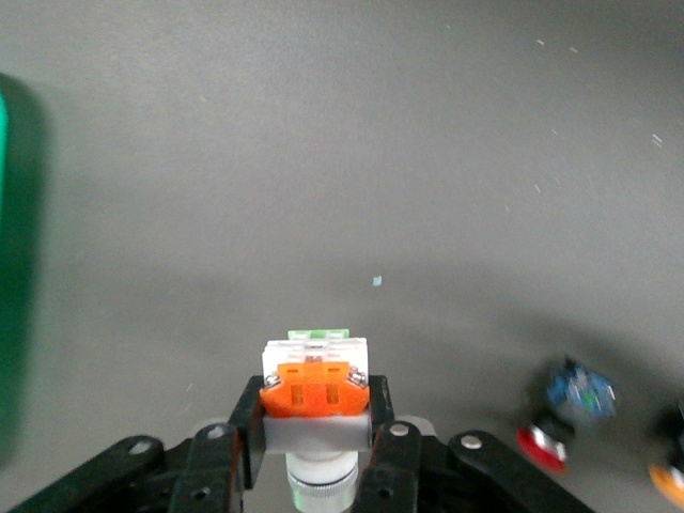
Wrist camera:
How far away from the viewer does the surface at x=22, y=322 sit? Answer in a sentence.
The camera sees the surface at x=22, y=322 at a depth of 32.4 cm.
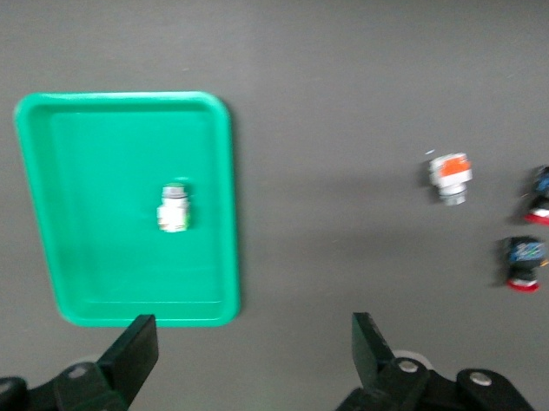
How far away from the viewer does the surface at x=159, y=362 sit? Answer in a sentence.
The camera sees the surface at x=159, y=362 at a depth of 55.1 cm.
